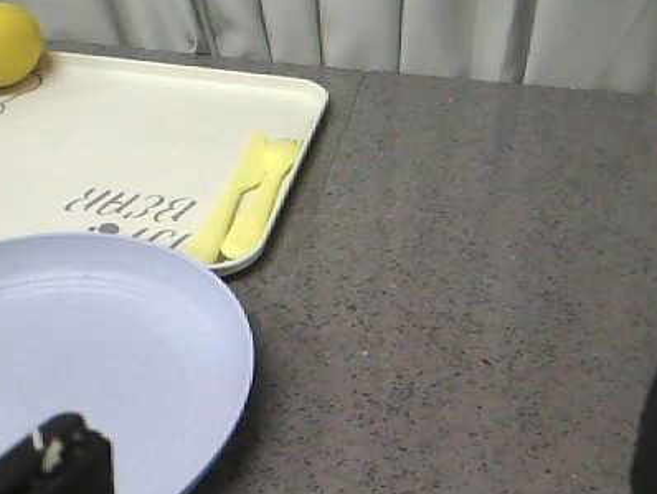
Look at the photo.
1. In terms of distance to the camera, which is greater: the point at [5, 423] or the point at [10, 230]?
The point at [10, 230]
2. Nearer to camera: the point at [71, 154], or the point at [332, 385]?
The point at [332, 385]
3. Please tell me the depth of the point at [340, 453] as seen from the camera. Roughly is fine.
Approximately 398mm
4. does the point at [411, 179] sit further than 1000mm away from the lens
Nope
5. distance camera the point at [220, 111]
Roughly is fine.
Approximately 667mm
